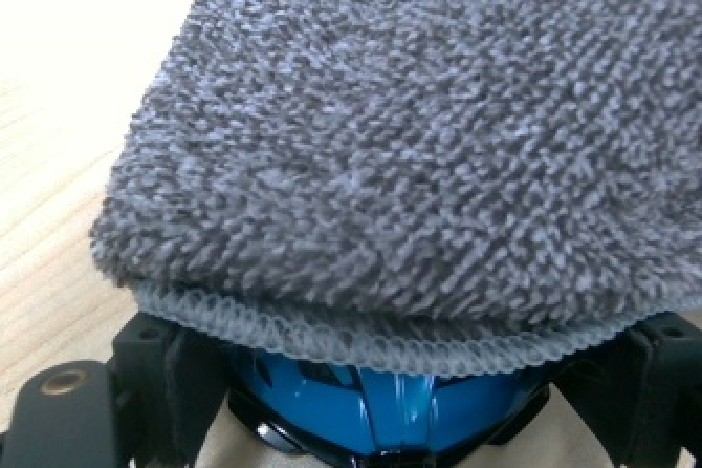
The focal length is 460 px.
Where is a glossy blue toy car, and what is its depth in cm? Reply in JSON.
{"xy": [390, 424], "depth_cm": 7.3}
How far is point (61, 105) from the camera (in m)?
0.145
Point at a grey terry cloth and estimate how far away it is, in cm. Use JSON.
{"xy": [413, 198], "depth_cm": 6.1}
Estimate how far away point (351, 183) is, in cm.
6.3
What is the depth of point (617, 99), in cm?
6.4
